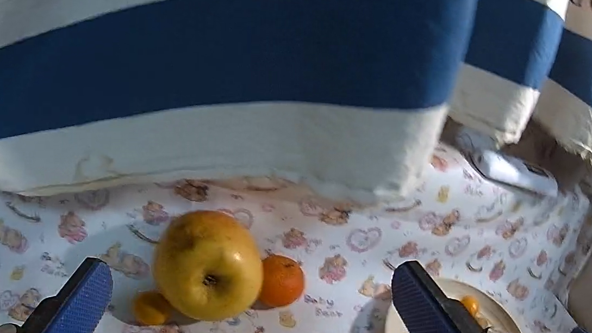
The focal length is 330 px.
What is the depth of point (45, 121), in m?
0.184
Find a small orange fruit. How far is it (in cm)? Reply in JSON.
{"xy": [151, 307], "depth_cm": 24.0}
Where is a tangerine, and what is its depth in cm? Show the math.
Position in the image: (281, 279)
Opposite edges: (279, 307), (286, 256)
Apparent span = √((286 − 279)² + (307 − 256)²) = 51 px
Physical span ≈ 4.6 cm
Depth = focal length × physical span / apparent span = 330 × 4.6 / 51 = 29.8 cm
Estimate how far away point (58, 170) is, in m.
0.192
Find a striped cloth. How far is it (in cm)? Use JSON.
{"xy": [196, 30], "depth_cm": 16.8}
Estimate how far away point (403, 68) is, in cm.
13.0
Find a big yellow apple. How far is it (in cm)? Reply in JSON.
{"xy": [207, 263], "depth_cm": 22.8}
